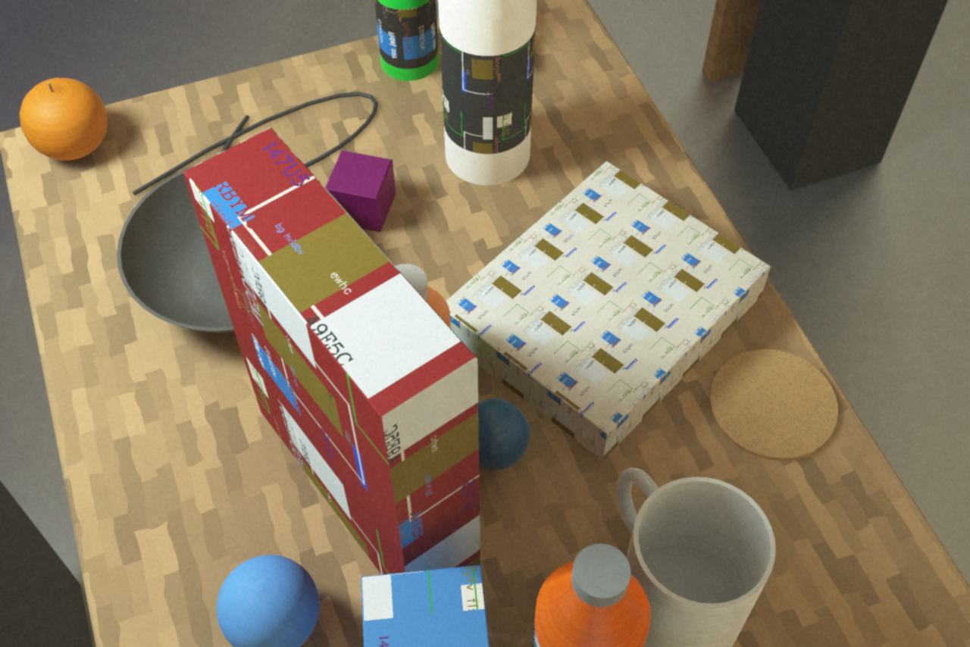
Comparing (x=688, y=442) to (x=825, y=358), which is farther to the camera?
(x=825, y=358)

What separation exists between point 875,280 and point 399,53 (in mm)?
1338

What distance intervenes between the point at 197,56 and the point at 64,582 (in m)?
1.231

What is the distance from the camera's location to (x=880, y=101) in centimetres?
210.6

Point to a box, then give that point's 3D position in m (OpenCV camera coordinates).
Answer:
[605, 306], at (0.092, -0.013, 0.883)

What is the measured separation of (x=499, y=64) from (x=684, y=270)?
0.217 m

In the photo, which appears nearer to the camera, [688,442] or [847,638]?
[847,638]

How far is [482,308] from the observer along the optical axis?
0.882m

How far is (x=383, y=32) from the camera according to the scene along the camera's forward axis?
1.047 m

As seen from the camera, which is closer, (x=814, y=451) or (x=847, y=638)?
(x=847, y=638)

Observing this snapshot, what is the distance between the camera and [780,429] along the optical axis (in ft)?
2.837

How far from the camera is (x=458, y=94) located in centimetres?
93.0

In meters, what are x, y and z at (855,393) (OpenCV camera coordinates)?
(0.640, 0.121, 1.978)

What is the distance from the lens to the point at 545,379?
846mm

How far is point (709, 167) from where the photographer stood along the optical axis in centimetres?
227.5

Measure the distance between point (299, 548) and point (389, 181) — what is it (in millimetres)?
326

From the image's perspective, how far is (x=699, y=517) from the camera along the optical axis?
2.500 feet

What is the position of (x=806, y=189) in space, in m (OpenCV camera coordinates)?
(0.629, -0.261, 2.241)
